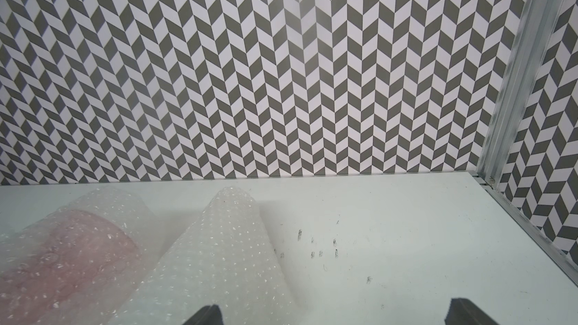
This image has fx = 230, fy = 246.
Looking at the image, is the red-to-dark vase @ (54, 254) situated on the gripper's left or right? left
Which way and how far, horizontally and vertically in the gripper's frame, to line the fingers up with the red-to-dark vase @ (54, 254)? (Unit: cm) left by 25.6 / down by 7.5
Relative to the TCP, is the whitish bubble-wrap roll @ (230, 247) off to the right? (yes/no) no
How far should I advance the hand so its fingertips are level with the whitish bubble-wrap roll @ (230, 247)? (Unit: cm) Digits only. 10.7
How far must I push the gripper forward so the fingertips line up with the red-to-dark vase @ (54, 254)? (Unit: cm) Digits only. 10.9
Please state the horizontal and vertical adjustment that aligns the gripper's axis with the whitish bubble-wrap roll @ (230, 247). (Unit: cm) left by 8.0 / down by 6.4
